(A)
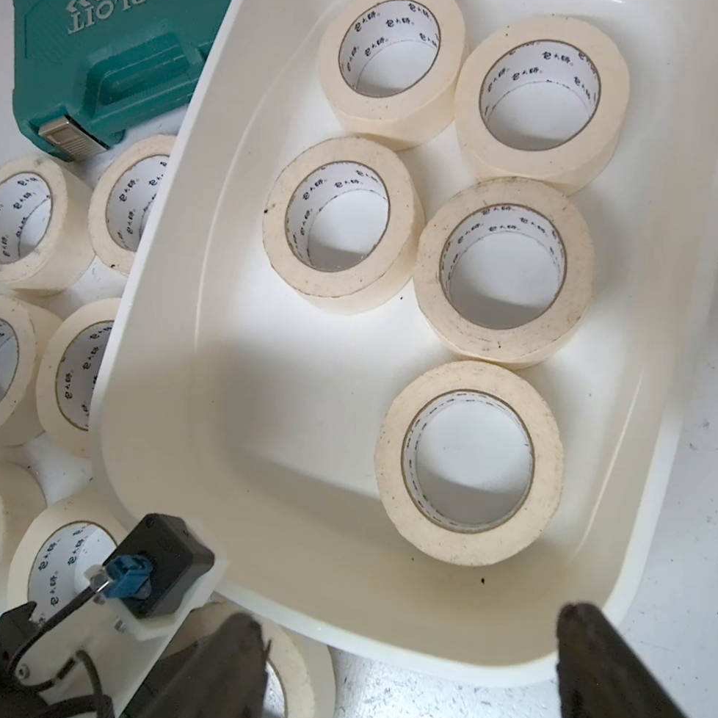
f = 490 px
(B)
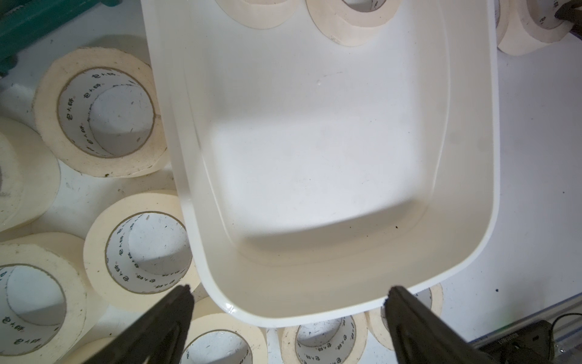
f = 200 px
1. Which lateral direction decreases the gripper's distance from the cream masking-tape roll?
left
